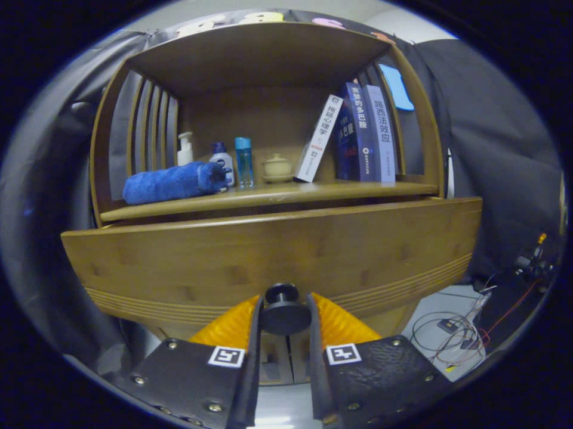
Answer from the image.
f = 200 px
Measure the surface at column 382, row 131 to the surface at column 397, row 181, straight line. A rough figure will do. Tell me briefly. About 0.12 metres apart.
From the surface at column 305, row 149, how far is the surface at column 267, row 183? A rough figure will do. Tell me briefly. Around 0.14 metres, point to point.
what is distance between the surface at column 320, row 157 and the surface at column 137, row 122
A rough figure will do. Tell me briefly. ~0.41 metres
